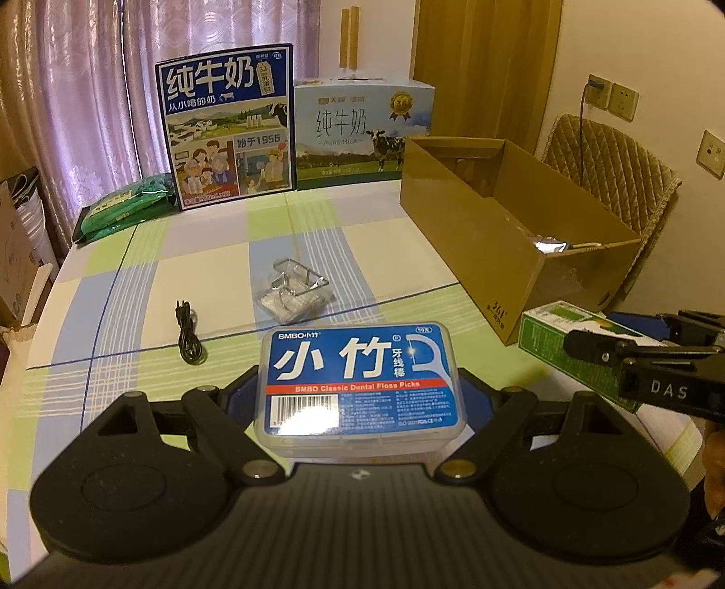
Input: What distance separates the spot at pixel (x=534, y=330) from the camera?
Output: 0.223 m
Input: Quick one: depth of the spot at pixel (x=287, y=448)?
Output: 0.114 m
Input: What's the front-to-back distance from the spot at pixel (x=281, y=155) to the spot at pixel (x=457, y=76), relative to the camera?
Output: 0.129 m
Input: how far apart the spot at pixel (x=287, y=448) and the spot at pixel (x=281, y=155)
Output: 0.538 m
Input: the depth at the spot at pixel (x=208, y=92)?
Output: 0.425 m
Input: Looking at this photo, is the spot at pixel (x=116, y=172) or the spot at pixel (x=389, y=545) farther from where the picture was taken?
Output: The spot at pixel (x=116, y=172)
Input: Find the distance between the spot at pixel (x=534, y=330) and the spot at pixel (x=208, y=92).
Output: 0.538 m
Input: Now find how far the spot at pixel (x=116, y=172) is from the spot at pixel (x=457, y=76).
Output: 1.384 m
